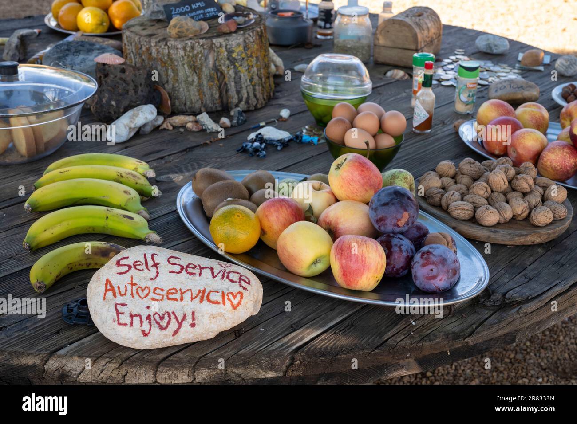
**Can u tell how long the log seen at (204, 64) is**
0.31 meters

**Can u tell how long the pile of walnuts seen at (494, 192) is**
0.22 meters

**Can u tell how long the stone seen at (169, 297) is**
0.22 meters

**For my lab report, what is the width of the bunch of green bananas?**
0.17 meters

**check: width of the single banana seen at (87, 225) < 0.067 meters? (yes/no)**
yes

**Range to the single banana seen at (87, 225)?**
1.21 meters

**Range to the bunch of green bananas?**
1.21 meters

